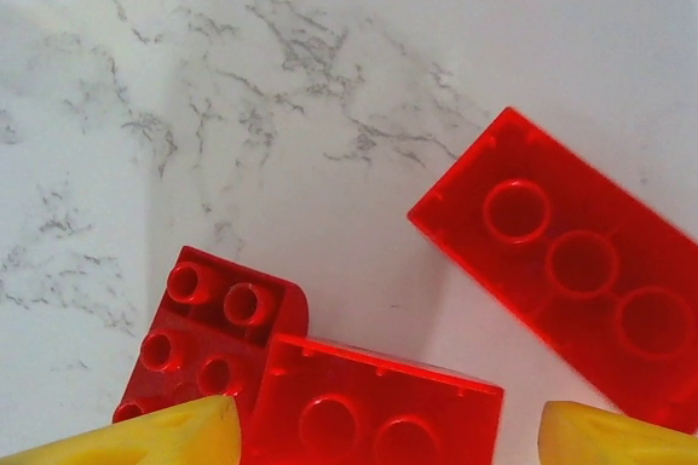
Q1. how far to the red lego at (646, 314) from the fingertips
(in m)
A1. 0.052 m

